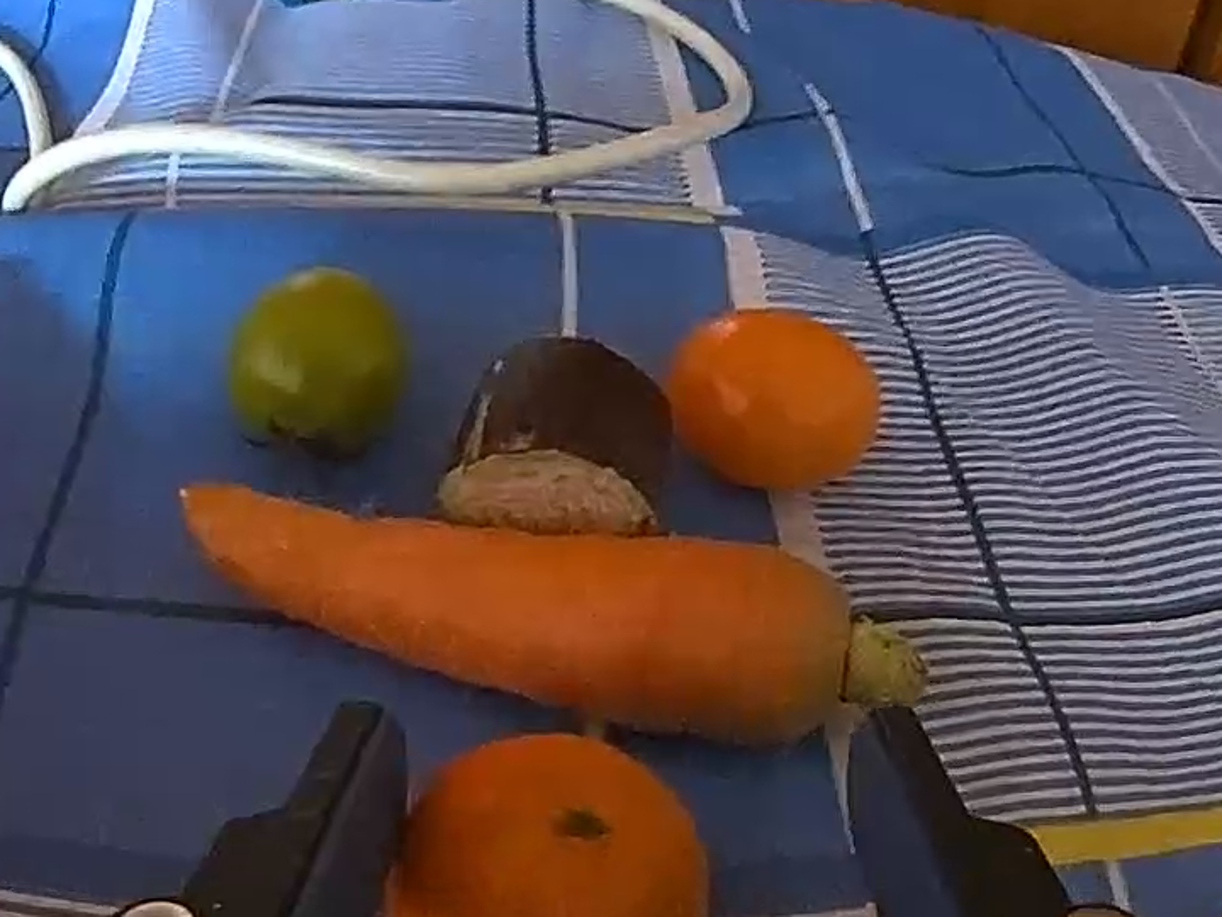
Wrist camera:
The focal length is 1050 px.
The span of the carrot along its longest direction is 0.10 meters.
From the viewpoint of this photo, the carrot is 0.14 meters away.
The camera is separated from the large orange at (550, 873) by 0.11 meters.
